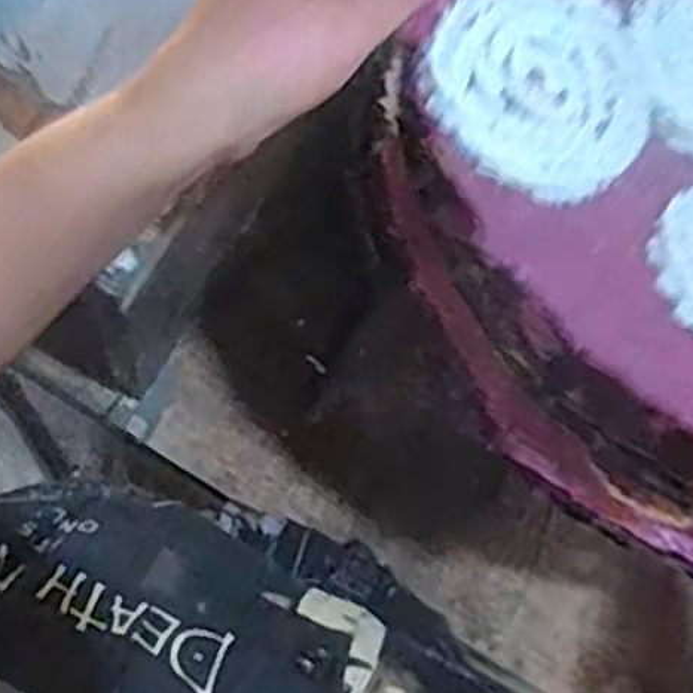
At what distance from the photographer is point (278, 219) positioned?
0.655 meters

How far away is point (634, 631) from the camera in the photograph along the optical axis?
66.4 cm

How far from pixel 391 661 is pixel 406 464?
30.6 cm

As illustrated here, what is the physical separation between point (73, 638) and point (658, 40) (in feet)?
0.929

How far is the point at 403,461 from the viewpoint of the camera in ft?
2.153

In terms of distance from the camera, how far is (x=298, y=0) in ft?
0.944

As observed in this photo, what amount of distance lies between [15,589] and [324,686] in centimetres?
10.2

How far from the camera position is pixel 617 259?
322 mm

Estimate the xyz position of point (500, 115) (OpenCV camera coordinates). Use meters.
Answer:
(0.049, -0.077, 0.320)

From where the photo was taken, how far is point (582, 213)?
12.82 inches

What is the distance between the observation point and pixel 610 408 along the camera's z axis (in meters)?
0.380

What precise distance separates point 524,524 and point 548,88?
39.6cm

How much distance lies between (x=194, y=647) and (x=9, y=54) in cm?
28.9

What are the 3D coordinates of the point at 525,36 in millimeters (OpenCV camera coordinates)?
(60, -106, 327)

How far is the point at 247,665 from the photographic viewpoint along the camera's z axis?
318mm

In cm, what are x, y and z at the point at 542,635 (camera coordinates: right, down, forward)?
(11.4, 17.3, 65.0)

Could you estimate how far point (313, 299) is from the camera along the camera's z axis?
663 millimetres
